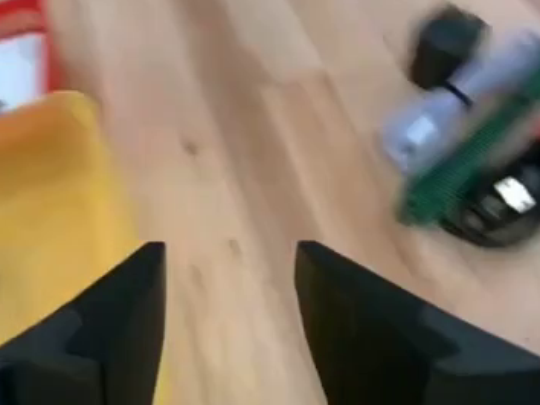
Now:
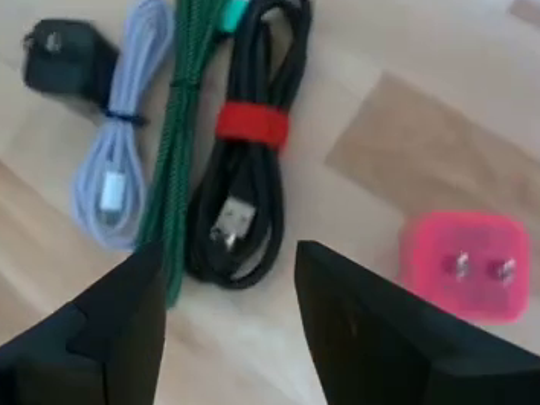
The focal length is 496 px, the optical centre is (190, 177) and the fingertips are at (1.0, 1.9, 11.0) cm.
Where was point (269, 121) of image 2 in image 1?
out of view
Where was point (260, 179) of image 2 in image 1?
out of view
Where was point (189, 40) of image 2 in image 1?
[539, 78]
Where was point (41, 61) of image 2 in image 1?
[442, 27]
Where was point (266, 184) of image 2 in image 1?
out of view
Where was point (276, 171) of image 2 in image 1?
out of view
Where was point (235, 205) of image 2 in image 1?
[516, 185]
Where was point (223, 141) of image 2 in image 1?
[537, 141]
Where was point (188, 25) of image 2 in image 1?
out of view
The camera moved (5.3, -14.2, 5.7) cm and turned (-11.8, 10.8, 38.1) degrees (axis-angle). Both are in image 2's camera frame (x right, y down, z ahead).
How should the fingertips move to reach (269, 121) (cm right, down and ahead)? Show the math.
Match in image 1: out of view, so can't triangulate
Depth by eye: about 19.2 cm
Right of the camera = (x - centre x) * depth / focal length = (269 - 190) * 19.2 / 496 = 3.1 cm
Down from the camera = (y - centre y) * depth / focal length = (121 - 177) * 19.2 / 496 = -2.2 cm
Offset = (right, down, depth) - fingertips = (3.1, -2.2, 19.2) - (1.0, 1.9, 11.0) = (2.1, -4.1, 8.2) cm
If I closed now, would that point be between the fingertips? no
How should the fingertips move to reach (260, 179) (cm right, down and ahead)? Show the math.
Match in image 1: out of view, so can't triangulate
Depth by eye: about 19.4 cm
Right of the camera = (x - centre x) * depth / focal length = (260 - 190) * 19.4 / 496 = 2.7 cm
Down from the camera = (y - centre y) * depth / focal length = (179 - 177) * 19.4 / 496 = 0.1 cm
Offset = (right, down, depth) - fingertips = (2.7, 0.1, 19.4) - (1.0, 1.9, 11.0) = (1.7, -1.8, 8.4) cm
If I closed now, would that point be between the fingertips? no
